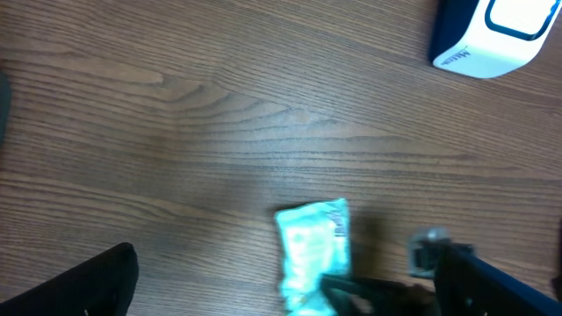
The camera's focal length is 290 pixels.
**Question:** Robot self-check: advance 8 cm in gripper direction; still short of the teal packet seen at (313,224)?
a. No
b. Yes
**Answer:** b

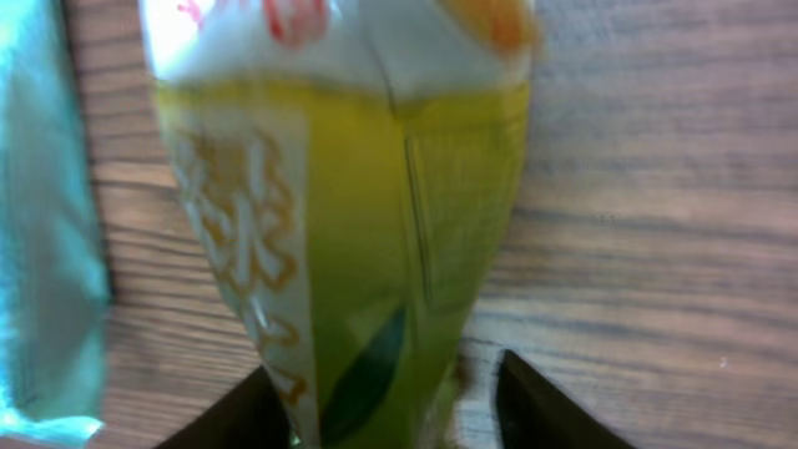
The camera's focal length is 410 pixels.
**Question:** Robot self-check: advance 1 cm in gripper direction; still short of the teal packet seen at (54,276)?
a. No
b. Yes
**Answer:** b

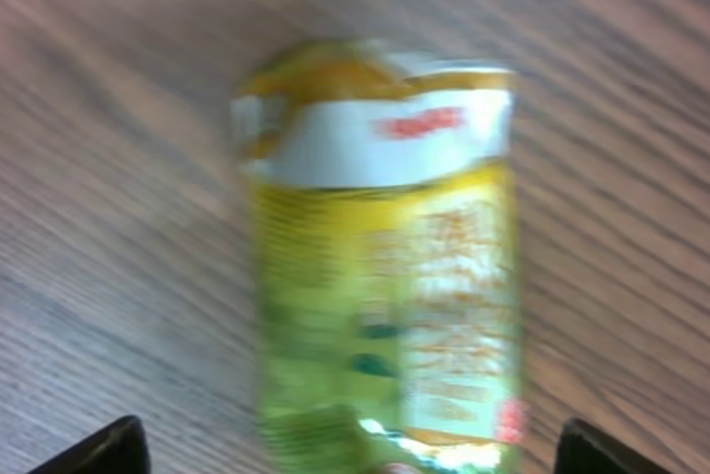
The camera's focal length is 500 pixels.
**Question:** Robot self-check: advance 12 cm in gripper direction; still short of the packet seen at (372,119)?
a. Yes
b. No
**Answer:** b

